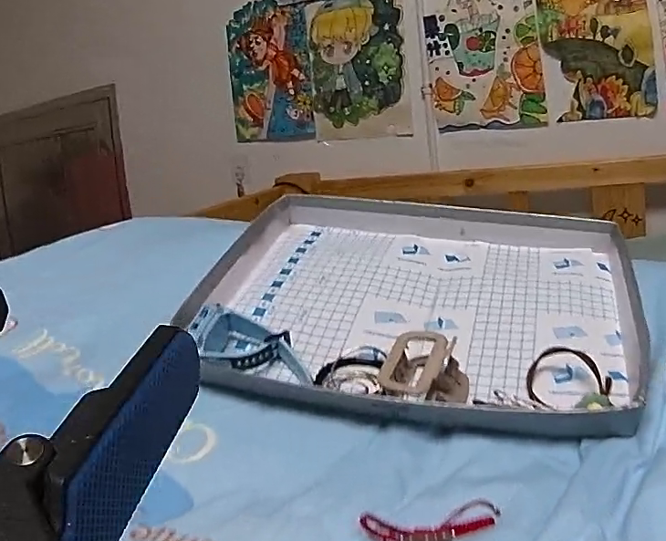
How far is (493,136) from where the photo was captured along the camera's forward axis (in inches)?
47.67

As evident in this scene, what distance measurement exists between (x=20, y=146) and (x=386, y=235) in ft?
6.38

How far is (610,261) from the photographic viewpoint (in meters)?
0.49

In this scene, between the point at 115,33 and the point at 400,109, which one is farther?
the point at 115,33

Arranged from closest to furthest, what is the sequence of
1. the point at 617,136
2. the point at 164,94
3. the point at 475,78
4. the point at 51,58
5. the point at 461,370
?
the point at 461,370
the point at 617,136
the point at 475,78
the point at 164,94
the point at 51,58

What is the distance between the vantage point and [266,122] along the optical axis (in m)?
1.44

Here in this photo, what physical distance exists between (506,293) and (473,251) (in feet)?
0.26

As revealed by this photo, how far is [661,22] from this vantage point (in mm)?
972

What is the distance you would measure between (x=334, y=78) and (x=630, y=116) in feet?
2.35

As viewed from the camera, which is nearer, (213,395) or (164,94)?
(213,395)

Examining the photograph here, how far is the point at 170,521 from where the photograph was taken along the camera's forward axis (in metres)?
0.30

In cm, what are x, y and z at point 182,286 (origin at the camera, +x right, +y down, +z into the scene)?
(-14.0, 1.8, 50.9)

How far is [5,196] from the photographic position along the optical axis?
2077 millimetres

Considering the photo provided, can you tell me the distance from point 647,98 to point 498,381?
966mm

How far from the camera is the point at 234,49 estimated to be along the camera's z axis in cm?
142.3

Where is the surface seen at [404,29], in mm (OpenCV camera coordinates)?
(158, -559, 1219)

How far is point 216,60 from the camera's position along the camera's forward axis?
4.773 ft

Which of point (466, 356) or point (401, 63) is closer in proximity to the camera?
point (466, 356)

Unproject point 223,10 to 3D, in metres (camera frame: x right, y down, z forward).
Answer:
(-0.323, -0.692, 1.406)

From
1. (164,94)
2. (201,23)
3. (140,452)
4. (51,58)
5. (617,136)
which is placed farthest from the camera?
(51,58)

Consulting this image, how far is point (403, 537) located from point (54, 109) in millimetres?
1980

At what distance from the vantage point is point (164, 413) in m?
0.10

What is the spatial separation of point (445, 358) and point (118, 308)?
28.4cm
